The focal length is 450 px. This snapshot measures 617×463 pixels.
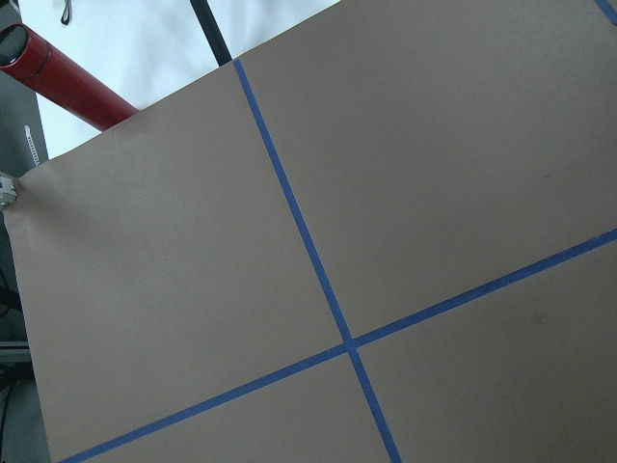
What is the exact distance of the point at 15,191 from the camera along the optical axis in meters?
0.647

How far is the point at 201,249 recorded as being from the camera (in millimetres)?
550

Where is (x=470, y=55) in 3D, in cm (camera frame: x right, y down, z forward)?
(18.4, -20.3, 51.0)

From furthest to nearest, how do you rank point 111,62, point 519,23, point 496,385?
point 111,62, point 519,23, point 496,385

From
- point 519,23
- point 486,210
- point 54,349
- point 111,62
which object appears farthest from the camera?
point 111,62

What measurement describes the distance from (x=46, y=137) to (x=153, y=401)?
18.84 inches

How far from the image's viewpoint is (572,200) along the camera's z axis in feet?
1.480

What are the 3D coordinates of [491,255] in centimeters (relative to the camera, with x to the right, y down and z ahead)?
(18.7, 2.2, 46.1)

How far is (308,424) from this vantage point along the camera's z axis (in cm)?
47.4

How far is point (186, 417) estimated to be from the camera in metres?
0.511

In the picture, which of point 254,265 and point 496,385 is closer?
point 496,385

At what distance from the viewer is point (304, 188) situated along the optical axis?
1.741 feet

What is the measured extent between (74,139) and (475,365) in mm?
661

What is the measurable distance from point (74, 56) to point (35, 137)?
17.1cm

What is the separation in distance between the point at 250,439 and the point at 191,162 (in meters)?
0.340

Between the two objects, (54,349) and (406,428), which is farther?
(54,349)

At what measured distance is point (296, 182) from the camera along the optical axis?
53.5 cm

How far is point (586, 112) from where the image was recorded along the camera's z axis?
46.5 centimetres

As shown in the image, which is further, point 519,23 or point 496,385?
point 519,23

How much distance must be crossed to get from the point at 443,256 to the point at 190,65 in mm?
498

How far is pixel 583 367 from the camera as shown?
16.49 inches

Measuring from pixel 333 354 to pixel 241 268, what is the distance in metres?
0.146

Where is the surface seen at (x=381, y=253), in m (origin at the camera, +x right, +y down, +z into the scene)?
(0.079, 0.021, 0.491)
